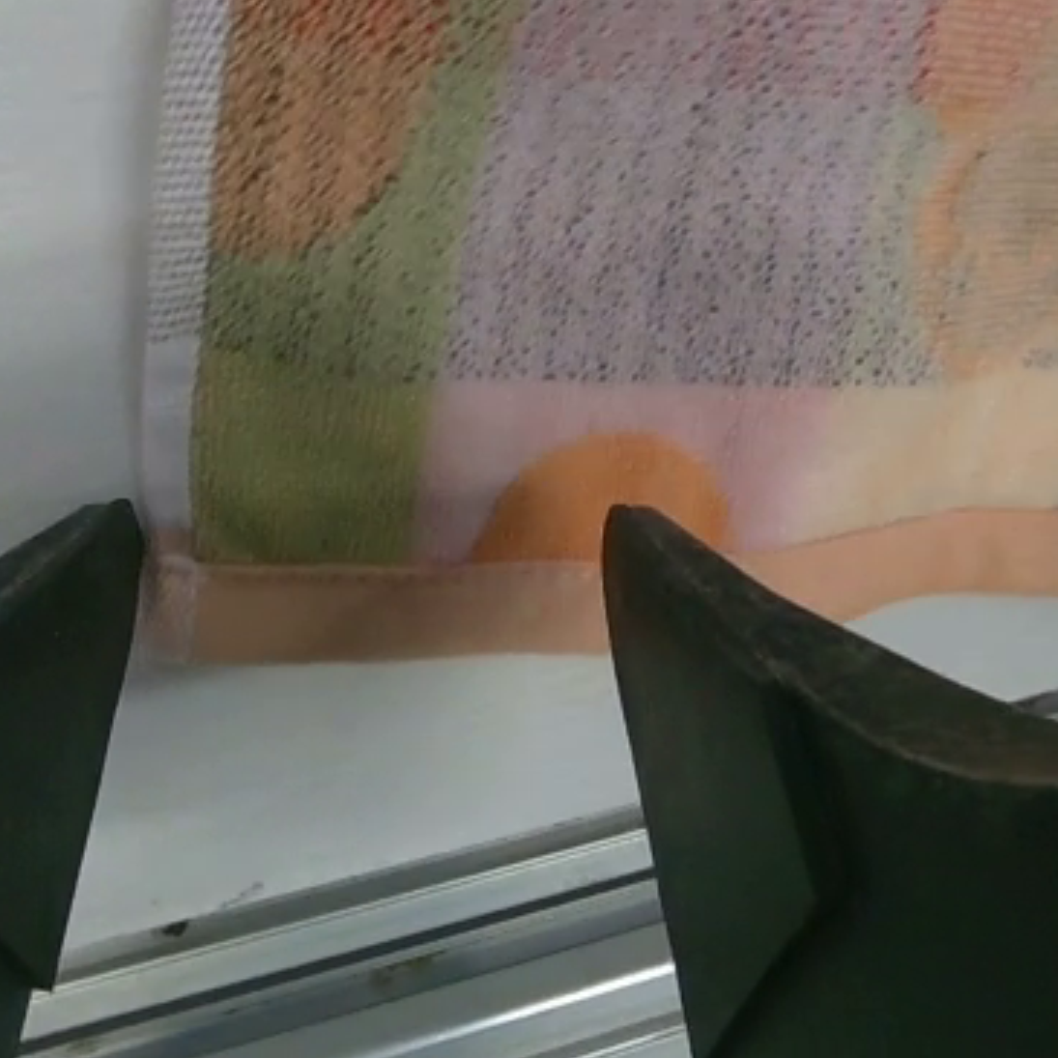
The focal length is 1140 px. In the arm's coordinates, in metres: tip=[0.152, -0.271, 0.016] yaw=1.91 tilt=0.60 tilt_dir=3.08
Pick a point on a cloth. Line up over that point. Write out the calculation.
Cloth: at (760, 114)
Spot straight below the gripper: (357, 509)
Error right in the image ≈ 0.057 m
Error up in the image ≈ 0.051 m
Image right, in the arm's axes = (cos(yaw), sin(yaw)) = (cos(1.91), sin(1.91)) = (-0.333, 0.943)
Image up, in the arm's axes = (-sin(yaw), cos(yaw)) = (-0.943, -0.333)
Move = error right × image right + error up × image up = 0.057 × (-0.333, 0.943) + 0.051 × (-0.943, -0.333) = (-0.067, 0.037) m
New position = tip + move = (0.152, -0.271) + (-0.067, 0.037) = (0.085, -0.234) m
Length of the move = √((-0.067)² + 0.037²) = 0.077 m
Lined up before moving (within 0.02 m)? 0.077 ≥ 0.02, so no
